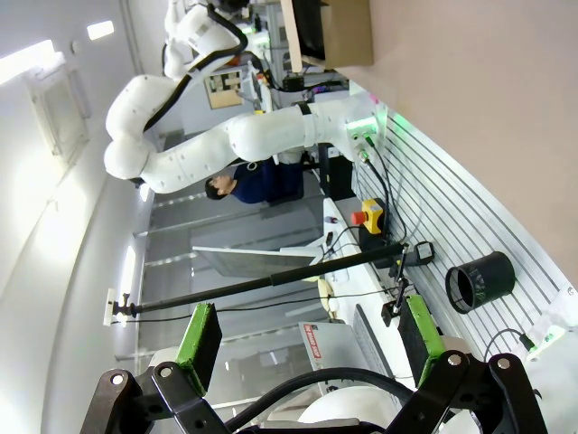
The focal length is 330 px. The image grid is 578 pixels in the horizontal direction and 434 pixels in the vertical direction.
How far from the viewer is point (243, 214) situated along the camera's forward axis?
4.385 meters

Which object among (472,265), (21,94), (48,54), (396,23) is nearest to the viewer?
(396,23)

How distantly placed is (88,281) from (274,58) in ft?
7.533

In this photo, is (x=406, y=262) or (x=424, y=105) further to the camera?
(x=406, y=262)

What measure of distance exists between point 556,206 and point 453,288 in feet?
1.058

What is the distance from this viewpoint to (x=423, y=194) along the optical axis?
2.325ft

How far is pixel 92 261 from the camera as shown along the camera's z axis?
8.354 feet

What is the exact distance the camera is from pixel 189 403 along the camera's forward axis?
0.276ft

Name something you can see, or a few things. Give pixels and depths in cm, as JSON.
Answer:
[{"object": "black cup", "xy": [480, 281], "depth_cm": 44.8}]

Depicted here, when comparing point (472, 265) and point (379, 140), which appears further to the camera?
point (379, 140)

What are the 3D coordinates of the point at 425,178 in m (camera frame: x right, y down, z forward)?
(0.303, -0.100, 0.680)

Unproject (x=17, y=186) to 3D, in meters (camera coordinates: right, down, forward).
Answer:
(-1.805, -0.247, 1.643)

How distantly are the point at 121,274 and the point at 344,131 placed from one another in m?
3.008

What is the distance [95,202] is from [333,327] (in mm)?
2689

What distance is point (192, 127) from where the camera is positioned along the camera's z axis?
5.202 m

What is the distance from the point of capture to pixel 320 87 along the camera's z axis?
235.6cm

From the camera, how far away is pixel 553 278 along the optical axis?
357 millimetres

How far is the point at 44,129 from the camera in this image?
201.5 centimetres
